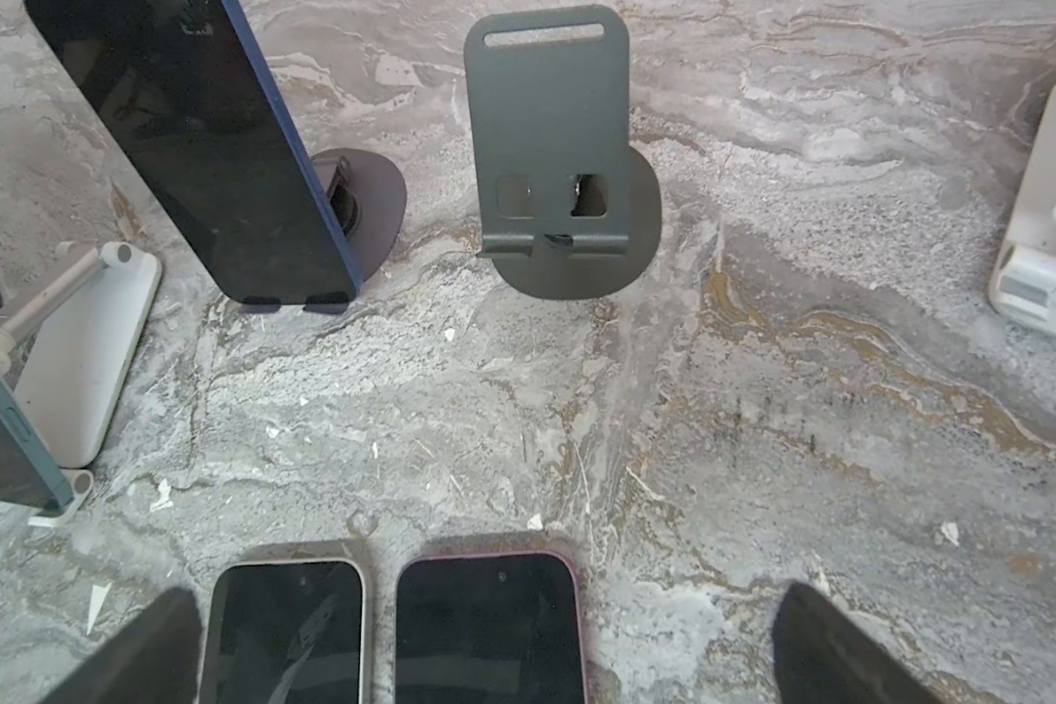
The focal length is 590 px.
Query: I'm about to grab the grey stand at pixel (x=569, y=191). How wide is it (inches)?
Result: 2.3 in
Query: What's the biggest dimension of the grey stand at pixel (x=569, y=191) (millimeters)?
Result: 118 mm
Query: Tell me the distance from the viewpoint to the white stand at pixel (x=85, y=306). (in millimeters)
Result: 329 mm
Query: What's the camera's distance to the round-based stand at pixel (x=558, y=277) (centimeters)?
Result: 27.4 cm
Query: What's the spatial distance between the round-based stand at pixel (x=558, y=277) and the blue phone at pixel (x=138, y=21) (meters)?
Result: 0.183 m
